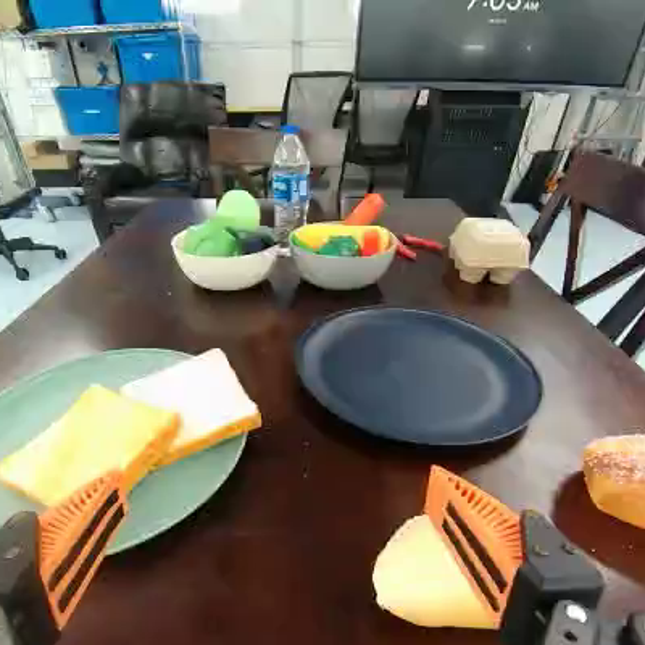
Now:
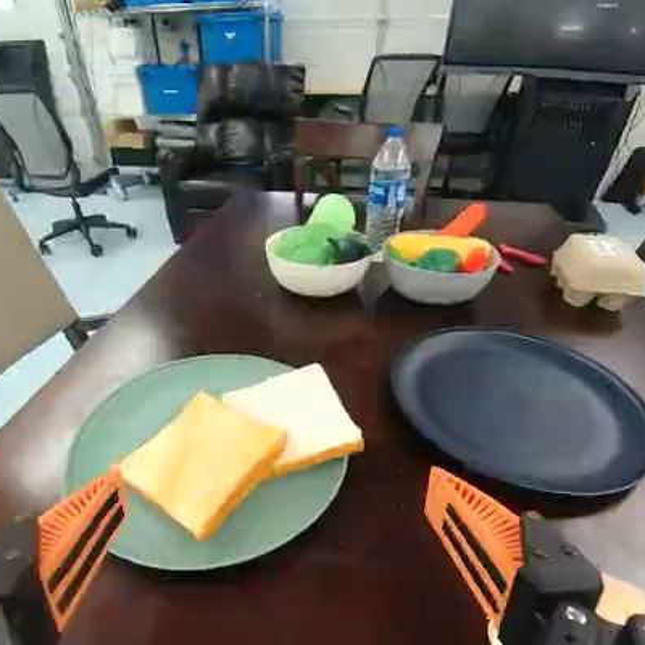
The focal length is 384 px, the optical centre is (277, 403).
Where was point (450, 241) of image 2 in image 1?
[349, 228]
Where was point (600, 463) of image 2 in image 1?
[488, 414]
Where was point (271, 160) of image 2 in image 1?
[198, 175]
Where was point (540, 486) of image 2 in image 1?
[435, 441]
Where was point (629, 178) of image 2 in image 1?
[533, 179]
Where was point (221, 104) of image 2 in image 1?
[143, 122]
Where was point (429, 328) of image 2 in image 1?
[335, 311]
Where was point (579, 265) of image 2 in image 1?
[469, 244]
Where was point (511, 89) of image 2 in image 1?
[420, 102]
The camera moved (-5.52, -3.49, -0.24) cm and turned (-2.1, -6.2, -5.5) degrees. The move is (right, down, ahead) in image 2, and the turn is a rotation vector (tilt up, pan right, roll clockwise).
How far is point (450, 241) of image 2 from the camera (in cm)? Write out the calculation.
Match in image 1: (349, 228)
Lens distortion: small
Without the rotation = (349, 228) rotated by (2.1, 6.2, 5.5) degrees = (413, 215)
Parallax in x = 413 - 450 = -37 px
Pixels from centre = 413 - 277 = 136 px
Depth = (focal length × move right - pixels from centre × move ahead) / parallax = (384 × (-5.52) - 136 × (-0.24)) / (-37) = (-2119.68 - (-32.64)) / (-37) = -2087.04 / (-37) = 56.4 cm
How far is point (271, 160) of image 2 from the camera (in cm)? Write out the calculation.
Match in image 1: (198, 175)
Lens distortion: small
Without the rotation = (198, 175) rotated by (2.1, 6.2, 5.5) degrees = (262, 154)
Parallax in x = 262 - 271 = -9 px, too small to triangulate
Depth ≈ 224.6 cm
